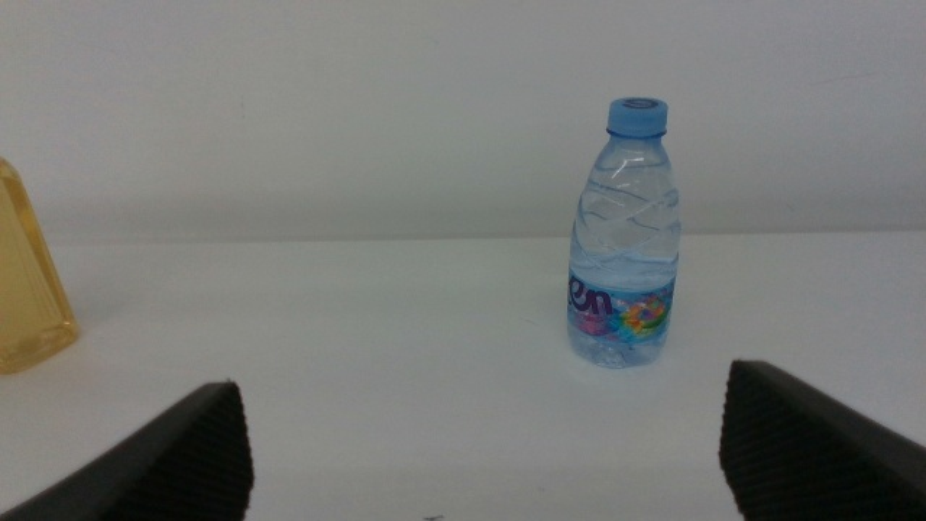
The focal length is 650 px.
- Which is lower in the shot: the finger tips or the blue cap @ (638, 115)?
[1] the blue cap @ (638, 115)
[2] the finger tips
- [2]
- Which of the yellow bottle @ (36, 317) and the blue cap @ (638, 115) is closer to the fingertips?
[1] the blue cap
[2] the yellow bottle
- [1]
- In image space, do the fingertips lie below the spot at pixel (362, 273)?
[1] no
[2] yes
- [2]
